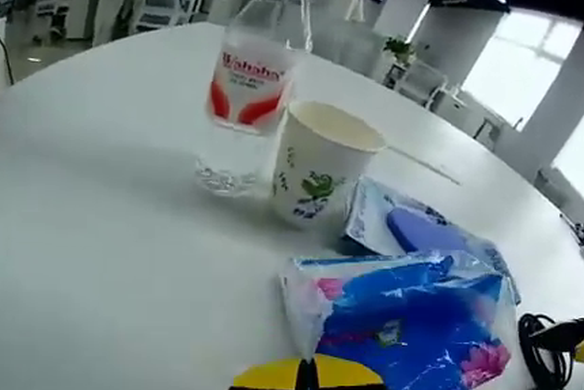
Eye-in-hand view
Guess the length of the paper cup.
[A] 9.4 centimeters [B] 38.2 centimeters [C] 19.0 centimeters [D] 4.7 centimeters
[A] 9.4 centimeters

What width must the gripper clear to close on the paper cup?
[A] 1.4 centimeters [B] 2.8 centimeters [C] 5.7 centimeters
[C] 5.7 centimeters

